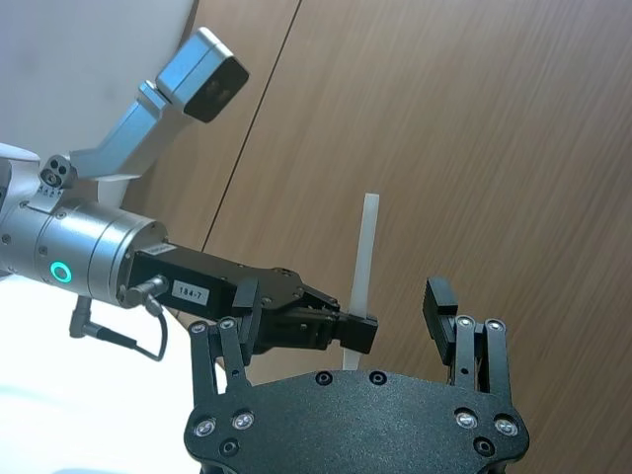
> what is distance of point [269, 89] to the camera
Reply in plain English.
It's about 85.1 centimetres away.
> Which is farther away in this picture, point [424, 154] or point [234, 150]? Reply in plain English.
I think point [234, 150].
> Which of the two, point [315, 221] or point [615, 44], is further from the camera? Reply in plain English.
I'd go with point [315, 221].
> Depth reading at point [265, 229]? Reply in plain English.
It's about 78.8 centimetres away.
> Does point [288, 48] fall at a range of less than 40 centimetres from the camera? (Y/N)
N
